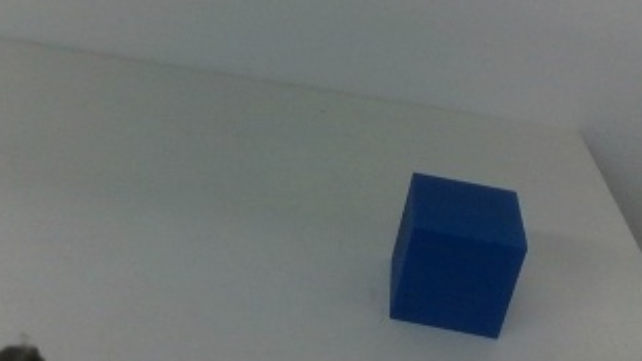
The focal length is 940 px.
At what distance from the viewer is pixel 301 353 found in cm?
40.4

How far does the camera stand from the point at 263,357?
1.302 feet

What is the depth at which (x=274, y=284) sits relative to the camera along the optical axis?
442 millimetres

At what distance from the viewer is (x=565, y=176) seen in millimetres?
604

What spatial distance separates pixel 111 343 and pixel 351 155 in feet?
0.748

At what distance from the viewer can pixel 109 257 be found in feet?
1.429

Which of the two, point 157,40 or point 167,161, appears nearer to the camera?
point 167,161

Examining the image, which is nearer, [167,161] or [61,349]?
[61,349]

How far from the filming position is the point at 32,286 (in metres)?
0.405

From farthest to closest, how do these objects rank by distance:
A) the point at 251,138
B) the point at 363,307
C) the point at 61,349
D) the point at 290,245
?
the point at 251,138
the point at 290,245
the point at 363,307
the point at 61,349

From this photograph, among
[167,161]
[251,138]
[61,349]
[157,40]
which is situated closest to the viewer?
[61,349]

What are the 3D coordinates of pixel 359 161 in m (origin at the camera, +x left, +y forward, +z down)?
(-0.023, 0.566, -0.011)

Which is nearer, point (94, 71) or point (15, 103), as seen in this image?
point (15, 103)

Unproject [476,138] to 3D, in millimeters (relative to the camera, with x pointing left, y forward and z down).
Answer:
(-103, 627, -28)

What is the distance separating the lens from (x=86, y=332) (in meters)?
0.388

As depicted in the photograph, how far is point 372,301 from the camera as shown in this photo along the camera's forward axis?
17.57 inches

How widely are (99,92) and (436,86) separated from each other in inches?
8.97

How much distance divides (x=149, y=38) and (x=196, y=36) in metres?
0.033

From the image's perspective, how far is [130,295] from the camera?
1.361ft

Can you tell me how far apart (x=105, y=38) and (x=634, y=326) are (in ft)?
1.245

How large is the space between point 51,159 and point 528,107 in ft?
1.081

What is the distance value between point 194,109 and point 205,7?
8.1 cm

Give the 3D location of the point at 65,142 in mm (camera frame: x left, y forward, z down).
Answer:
(141, 517, -21)
